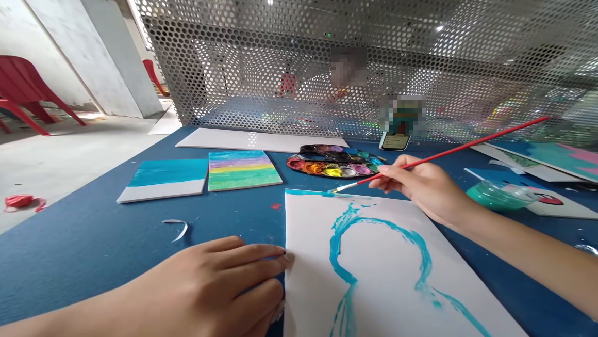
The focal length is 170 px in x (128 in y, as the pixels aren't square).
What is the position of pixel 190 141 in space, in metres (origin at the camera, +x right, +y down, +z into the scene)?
(-0.249, -0.082, 0.370)

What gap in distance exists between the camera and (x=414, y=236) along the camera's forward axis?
21.9cm

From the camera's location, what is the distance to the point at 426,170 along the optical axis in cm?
20.6

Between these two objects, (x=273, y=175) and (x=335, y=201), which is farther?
(x=273, y=175)

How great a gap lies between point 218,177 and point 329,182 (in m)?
0.19

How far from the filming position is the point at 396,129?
46.8cm

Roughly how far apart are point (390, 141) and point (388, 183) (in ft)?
0.91

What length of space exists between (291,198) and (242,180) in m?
0.09

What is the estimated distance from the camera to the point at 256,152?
1.158 ft

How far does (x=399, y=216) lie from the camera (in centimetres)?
24.4

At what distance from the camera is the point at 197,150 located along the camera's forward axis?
1.112 feet

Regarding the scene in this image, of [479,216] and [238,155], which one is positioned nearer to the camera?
[479,216]

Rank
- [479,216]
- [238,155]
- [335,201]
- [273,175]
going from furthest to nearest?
[238,155] → [273,175] → [335,201] → [479,216]

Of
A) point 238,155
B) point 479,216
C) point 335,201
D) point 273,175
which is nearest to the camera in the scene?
point 479,216

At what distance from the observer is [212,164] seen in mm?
296

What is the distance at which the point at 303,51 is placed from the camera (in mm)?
5539

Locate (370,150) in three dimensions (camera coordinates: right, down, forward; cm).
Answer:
(20.0, -6.9, 47.5)

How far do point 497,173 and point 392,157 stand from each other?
231 mm

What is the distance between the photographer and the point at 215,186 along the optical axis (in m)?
0.25

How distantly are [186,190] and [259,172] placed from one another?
0.368 ft

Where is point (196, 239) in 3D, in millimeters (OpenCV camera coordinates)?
(-110, 101, 179)

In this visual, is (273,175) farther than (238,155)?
No

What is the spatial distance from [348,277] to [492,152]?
68.0cm
